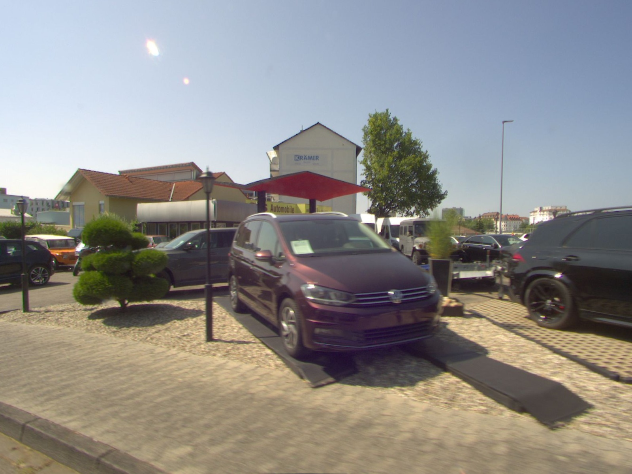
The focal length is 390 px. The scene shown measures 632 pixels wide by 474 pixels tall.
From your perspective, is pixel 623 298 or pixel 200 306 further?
pixel 200 306

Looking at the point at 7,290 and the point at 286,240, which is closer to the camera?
the point at 286,240

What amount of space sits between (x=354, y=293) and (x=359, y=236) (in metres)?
1.67

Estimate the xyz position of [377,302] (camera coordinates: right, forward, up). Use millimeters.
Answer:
(616, 3912, -636)

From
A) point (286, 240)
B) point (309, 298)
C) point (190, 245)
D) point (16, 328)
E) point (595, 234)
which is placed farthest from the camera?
point (190, 245)

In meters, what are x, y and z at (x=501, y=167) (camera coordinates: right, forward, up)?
(14.92, 31.80, 5.36)

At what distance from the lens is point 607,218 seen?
555 cm

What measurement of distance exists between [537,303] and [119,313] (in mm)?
7098

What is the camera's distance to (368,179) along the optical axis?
1913 inches

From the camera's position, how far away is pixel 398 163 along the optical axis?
4795 cm

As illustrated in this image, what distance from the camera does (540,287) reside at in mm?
6138

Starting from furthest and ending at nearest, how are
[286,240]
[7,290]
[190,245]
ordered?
[7,290]
[190,245]
[286,240]

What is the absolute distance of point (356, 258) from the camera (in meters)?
4.44

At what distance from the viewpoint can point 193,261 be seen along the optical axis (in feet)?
33.3

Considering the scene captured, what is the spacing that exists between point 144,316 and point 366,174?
44558 millimetres

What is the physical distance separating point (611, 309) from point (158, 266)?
6809mm

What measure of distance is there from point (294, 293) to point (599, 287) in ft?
13.9

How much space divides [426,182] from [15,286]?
4573 centimetres

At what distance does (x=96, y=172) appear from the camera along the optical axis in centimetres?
3301

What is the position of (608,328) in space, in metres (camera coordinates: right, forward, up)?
(4.46, 6.03, -1.35)

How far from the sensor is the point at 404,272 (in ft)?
14.1

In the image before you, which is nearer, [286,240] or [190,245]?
[286,240]

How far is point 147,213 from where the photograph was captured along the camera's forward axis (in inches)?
1063
